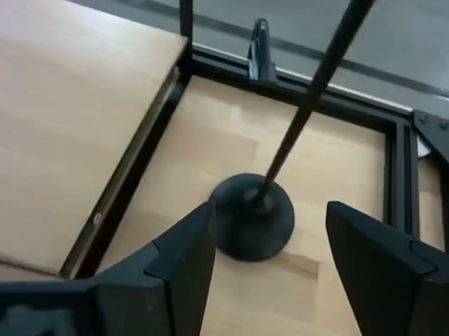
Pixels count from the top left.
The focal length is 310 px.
Please check if the fingers are aligned to the black stemmed holder @ (x=253, y=217) within 2.5cm.
No
distance camera the black stemmed holder @ (x=253, y=217)
Use centimetres.
22.7
